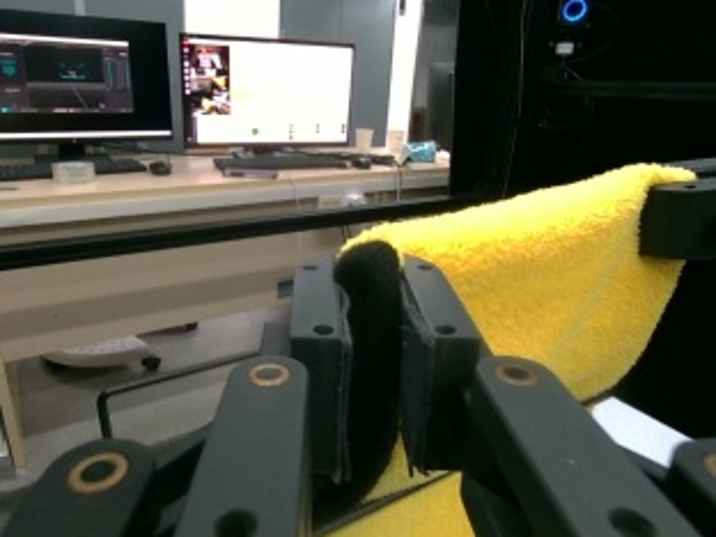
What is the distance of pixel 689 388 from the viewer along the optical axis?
4.305ft

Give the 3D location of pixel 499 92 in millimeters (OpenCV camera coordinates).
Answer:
(382, -480, 1398)

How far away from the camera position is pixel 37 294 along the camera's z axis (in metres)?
1.16

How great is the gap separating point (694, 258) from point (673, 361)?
4.561ft

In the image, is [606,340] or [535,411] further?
[606,340]

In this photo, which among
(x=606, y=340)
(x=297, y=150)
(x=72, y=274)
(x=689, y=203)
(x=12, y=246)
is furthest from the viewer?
(x=297, y=150)

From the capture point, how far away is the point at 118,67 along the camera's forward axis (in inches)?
56.75

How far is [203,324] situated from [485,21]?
1.53m

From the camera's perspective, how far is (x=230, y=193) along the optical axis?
1348 millimetres

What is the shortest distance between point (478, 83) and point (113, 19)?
1.07 metres

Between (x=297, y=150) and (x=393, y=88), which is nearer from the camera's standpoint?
(x=297, y=150)

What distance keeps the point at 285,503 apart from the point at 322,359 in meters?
0.03

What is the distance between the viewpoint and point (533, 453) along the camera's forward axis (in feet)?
0.18

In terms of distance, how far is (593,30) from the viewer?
4.532 ft

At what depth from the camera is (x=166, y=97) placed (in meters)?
1.55

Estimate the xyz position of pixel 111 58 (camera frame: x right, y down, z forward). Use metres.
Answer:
(-0.738, -0.629, 1.423)

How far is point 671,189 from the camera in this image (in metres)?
0.16

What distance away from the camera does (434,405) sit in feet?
0.26

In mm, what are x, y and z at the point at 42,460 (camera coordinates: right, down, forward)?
(-858, 522, 1273)

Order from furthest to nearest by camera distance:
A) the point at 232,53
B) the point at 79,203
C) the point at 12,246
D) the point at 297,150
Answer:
the point at 297,150, the point at 232,53, the point at 79,203, the point at 12,246

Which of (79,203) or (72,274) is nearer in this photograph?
(79,203)

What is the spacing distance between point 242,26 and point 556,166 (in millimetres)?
3874

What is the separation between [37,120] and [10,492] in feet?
3.33
